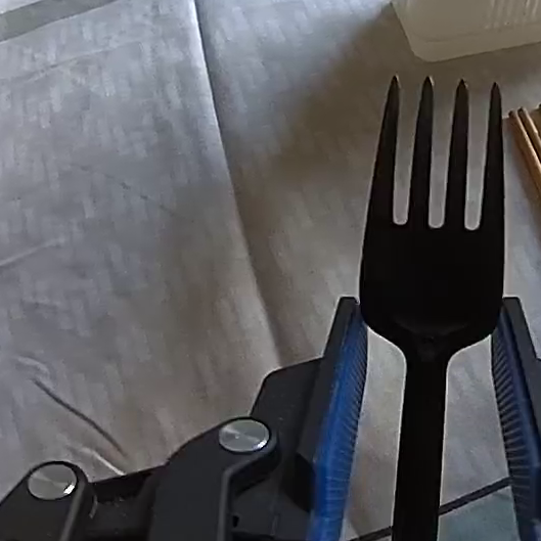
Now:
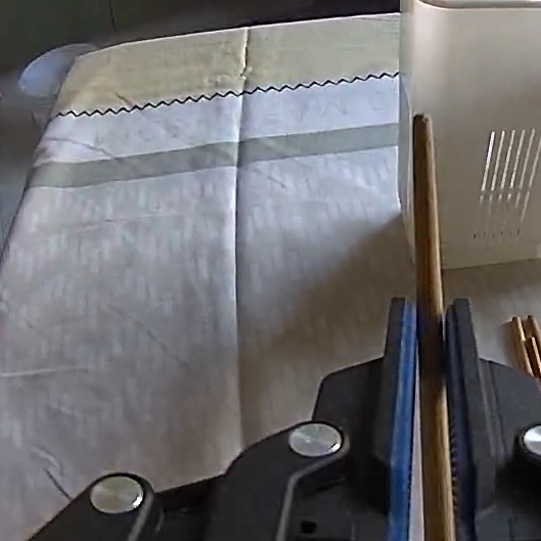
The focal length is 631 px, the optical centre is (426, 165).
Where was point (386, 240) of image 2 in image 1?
[379, 32]
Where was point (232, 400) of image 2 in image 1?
[238, 246]
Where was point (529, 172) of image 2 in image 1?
out of view
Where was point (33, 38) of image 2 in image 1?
out of view
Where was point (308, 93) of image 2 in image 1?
out of view
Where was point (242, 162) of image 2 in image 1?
out of view
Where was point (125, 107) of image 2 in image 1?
out of view
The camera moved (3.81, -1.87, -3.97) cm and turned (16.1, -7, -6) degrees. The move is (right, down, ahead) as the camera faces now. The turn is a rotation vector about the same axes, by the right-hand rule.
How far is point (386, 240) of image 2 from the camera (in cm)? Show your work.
Match in image 1: (379, 32)
Lens distortion: small
Corrected for the turn = (379, 32) rotated by (-16.1, 7, 6) degrees = (461, 211)
Shift in x = 461 - 386 = 75 px
Pixels from centre = 461 - 426 = 35 px
Depth = (focal length × move right - pixels from centre × move ahead) / shift = (631 × 3.81 - 35 × (-3.97)) / 75 = (2404.11 - (-138.95)) / 75 = 2543.06 / 75 = 33.9 cm
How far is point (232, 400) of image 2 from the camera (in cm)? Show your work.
Match in image 1: (238, 246)
Lens distortion: too large to triangulate
Estimated depth ≈ 26.2 cm
